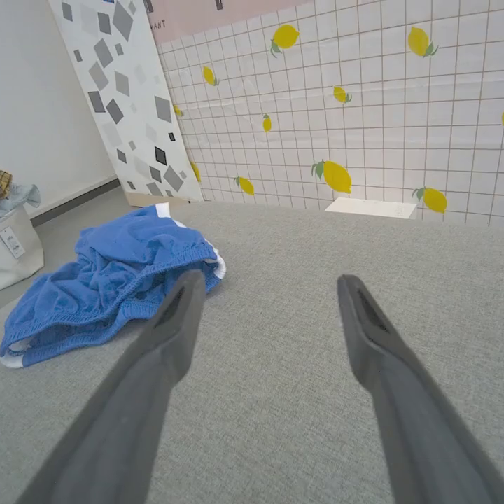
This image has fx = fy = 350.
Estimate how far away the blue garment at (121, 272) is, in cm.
30.3
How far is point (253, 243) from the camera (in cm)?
39.8
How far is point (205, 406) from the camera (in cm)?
22.4
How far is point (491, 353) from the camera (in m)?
0.212
